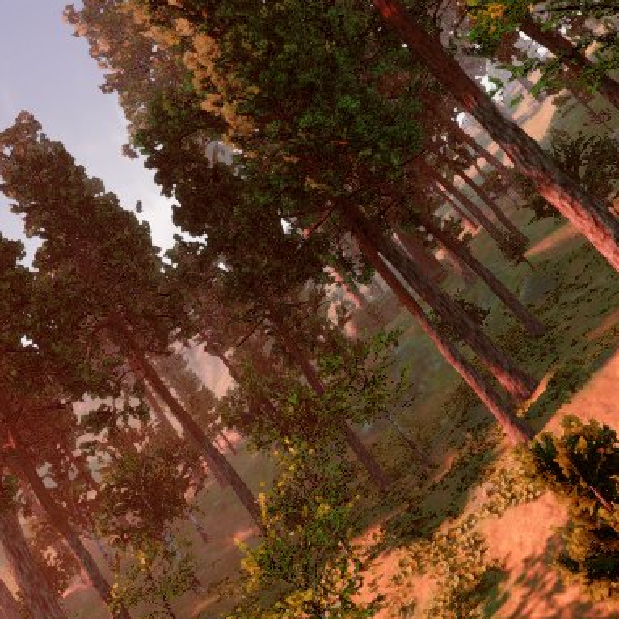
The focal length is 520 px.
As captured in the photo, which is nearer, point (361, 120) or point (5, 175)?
point (361, 120)

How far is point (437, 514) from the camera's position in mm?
21938

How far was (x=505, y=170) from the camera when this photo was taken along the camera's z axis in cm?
5601

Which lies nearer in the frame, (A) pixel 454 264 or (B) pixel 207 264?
(B) pixel 207 264

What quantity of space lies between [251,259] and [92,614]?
29411mm

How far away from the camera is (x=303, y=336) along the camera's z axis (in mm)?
33904

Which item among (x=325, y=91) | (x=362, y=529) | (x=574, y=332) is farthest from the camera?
(x=362, y=529)

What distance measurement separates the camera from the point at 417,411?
39.7 m

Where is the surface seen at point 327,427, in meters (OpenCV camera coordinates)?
(0.88, 6.85, 32.44)

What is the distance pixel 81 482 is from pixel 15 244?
2178 centimetres

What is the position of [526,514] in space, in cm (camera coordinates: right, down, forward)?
(656, 617, 1766)

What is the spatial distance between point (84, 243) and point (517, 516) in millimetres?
29960

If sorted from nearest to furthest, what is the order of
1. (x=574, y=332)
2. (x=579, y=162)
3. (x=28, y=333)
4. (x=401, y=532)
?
1. (x=401, y=532)
2. (x=574, y=332)
3. (x=28, y=333)
4. (x=579, y=162)

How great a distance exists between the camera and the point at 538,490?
59.5 feet

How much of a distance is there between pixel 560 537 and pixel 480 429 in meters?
9.37

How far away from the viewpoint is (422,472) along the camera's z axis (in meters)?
27.8

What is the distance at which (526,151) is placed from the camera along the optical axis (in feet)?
59.8

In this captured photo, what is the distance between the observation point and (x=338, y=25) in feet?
67.1

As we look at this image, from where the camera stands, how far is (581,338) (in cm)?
2371

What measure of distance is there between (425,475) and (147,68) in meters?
64.0

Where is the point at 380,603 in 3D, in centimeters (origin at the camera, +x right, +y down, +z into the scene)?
(225, 975, 1914)

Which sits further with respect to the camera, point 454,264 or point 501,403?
point 454,264

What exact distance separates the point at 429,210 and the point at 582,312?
27116 mm
